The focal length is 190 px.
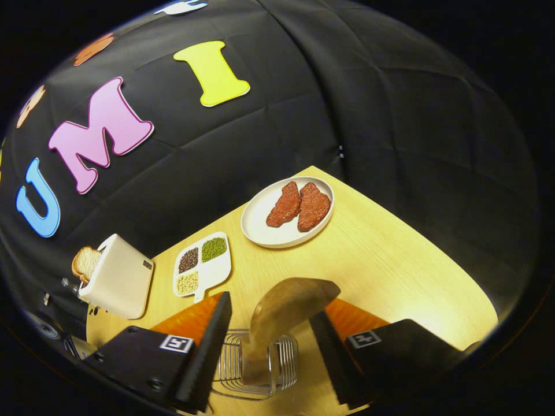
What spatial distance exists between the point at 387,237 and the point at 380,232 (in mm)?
18

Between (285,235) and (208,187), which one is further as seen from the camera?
(208,187)

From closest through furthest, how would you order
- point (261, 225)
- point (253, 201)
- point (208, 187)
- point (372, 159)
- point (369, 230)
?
point (369, 230), point (261, 225), point (253, 201), point (208, 187), point (372, 159)

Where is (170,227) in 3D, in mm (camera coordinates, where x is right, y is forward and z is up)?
(-352, 541, -72)

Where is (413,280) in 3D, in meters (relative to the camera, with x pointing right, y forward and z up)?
(0.189, 0.185, -0.110)

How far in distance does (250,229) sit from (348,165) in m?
0.575

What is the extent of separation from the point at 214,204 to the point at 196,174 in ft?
0.420

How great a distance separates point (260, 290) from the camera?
0.273 meters

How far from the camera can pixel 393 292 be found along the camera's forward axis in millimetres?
187

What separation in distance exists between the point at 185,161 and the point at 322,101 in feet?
1.840

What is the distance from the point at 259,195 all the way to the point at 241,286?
24.9 cm

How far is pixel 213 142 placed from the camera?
1.650ft

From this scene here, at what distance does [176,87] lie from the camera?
0.369 m

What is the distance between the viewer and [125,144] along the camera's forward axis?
367 mm

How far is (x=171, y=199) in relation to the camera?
1.676 ft

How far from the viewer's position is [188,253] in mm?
405

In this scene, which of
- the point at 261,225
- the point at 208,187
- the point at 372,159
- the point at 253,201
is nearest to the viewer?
the point at 261,225

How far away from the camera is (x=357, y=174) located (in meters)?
0.736

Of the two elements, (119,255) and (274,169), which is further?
(274,169)

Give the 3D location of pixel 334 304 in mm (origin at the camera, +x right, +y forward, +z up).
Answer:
(41, 109, -75)

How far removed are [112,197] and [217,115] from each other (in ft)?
1.436

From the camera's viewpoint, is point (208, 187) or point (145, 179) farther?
point (208, 187)

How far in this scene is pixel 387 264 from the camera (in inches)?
8.82
